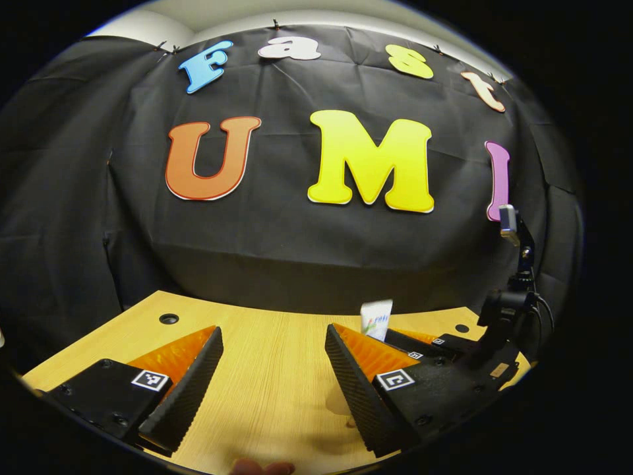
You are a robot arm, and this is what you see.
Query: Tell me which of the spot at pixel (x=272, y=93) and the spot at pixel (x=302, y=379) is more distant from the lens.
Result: The spot at pixel (x=272, y=93)
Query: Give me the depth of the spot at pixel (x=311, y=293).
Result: Approx. 51.1 centimetres
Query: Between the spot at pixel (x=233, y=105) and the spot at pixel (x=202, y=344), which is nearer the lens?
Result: The spot at pixel (x=202, y=344)
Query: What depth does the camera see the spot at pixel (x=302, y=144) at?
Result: Approx. 48.1 centimetres
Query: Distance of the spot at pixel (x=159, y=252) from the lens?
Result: Approx. 46.7 centimetres
